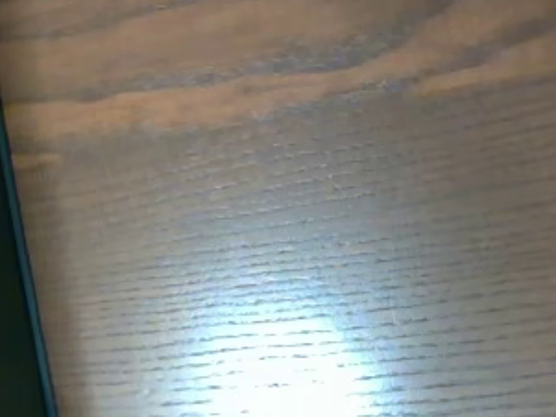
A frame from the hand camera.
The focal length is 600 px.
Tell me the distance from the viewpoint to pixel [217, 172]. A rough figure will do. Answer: 23 cm
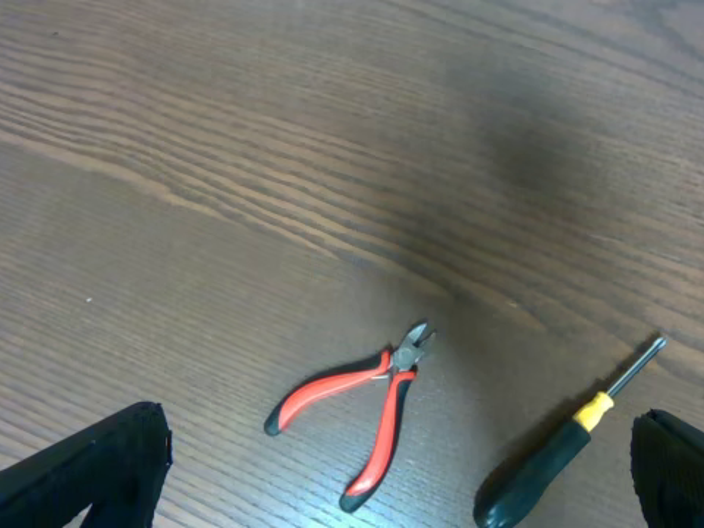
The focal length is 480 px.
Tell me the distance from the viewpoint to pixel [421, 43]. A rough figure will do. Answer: 34 cm
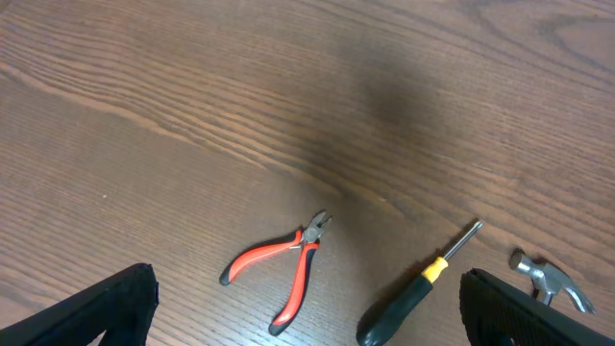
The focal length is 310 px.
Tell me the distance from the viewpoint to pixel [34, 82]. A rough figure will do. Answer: 34 cm
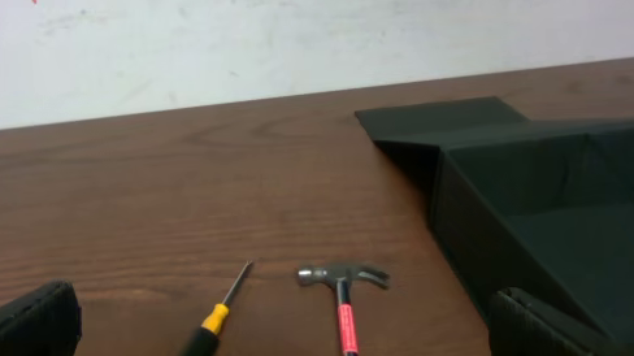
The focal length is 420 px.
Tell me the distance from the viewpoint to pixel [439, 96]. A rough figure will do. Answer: 60 cm
